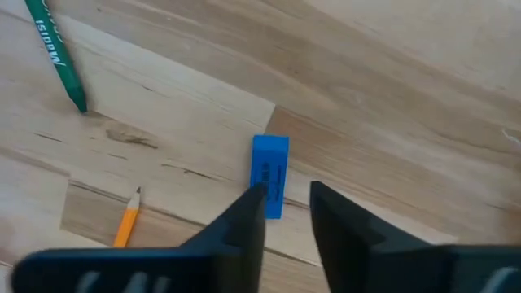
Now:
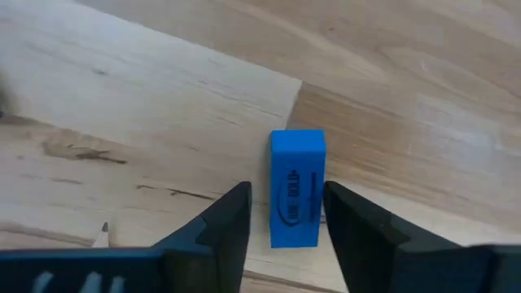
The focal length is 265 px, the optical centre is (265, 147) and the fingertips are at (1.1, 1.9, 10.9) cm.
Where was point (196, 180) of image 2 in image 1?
[201, 163]
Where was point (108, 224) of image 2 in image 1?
[141, 188]
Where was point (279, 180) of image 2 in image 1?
[256, 169]
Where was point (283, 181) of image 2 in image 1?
[259, 169]
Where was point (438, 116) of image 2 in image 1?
[369, 135]
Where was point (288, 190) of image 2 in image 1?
[262, 176]
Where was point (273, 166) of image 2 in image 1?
[253, 159]
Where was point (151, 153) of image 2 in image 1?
[174, 143]
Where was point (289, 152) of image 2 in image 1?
[262, 149]
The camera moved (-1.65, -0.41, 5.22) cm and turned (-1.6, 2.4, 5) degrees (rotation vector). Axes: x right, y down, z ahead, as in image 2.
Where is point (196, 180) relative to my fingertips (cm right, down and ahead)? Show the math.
Same point in image 1: (201, 163)
Lens distortion: small
With the camera's turn undone = (201, 163) rotated by (1.6, -2.4, -5) degrees = (191, 162)
Shift in y = 162 - 180 = -18 px
Pixels from centre = 162 - 147 = 15 px
Depth = (focal length · move down - pixels from centre · move ahead) / shift = (265 · (-0.41) - 15 · 5.22) / (-18) = (-108.65 - 78.3) / (-18) = -186.95 / (-18) = 10.4 cm
Right of the camera = (x - centre x) · depth / focal length = (196 - 265) · 10.4 / 265 = -2.7 cm
Down from the camera = (y - centre y) · depth / focal length = (180 - 147) · 10.4 / 265 = 1.3 cm
Offset = (right, down, depth) - fingertips = (-2.7, 1.3, 10.4) - (1.1, 1.9, 10.9) = (-3.8, -0.6, -0.5) cm
Between the fingers? maybe
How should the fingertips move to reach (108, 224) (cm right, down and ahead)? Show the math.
Same point in image 1: (141, 188)
Lens distortion: small
With the camera's turn undone = (141, 188) rotated by (1.6, -2.4, -5) degrees = (132, 193)
Shift in y = 193 - 224 = -31 px
Pixels from centre = 193 - 147 = 46 px
Depth = (focal length · move down - pixels from centre · move ahead) / shift = (265 · (-0.41) - 46 · 5.22) / (-31) = (-108.65 - 240.12) / (-31) = -348.77 / (-31) = 11.3 cm
Right of the camera = (x - centre x) · depth / focal length = (108 - 265) · 11.3 / 265 = -6.7 cm
Down from the camera = (y - centre y) · depth / focal length = (224 - 147) · 11.3 / 265 = 3.3 cm
Offset = (right, down, depth) - fingertips = (-6.7, 3.3, 11.3) - (1.1, 1.9, 10.9) = (-7.8, 1.4, 0.4) cm
Between the fingers? no
